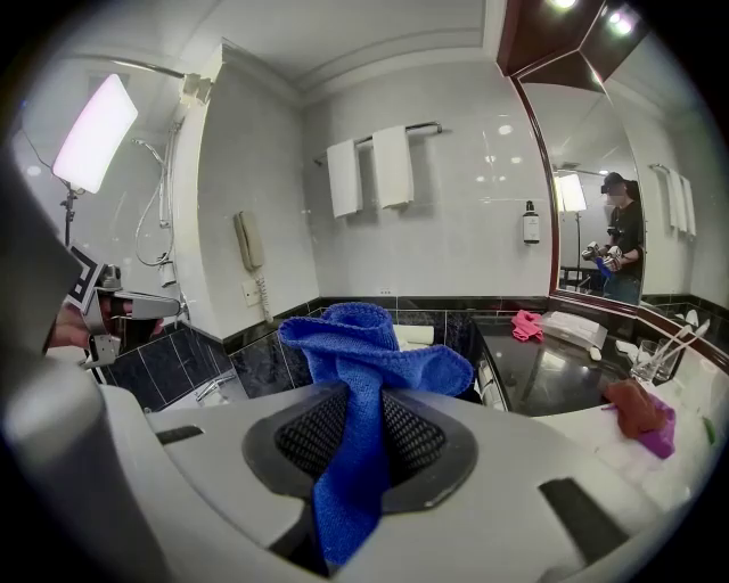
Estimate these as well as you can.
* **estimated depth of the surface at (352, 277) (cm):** 87.3
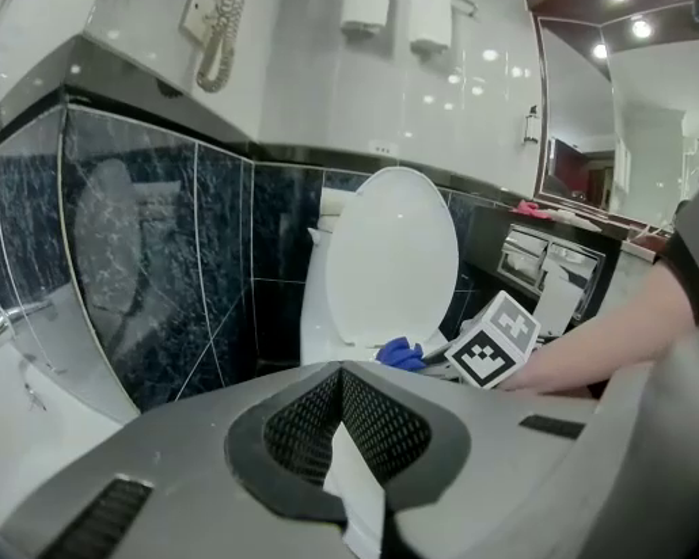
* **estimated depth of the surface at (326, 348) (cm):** 49.7
